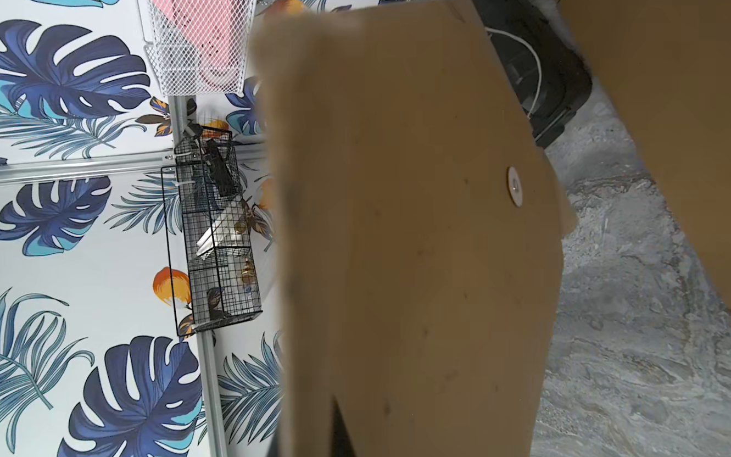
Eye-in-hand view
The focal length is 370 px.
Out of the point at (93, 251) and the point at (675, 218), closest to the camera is the point at (675, 218).
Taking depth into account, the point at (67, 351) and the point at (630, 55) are 90.9 centimetres apart.
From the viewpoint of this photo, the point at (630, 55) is 36.3 centimetres away.
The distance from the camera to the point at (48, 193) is 68.3 centimetres.
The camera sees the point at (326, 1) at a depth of 57.4 centimetres.
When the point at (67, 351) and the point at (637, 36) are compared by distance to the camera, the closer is the point at (637, 36).
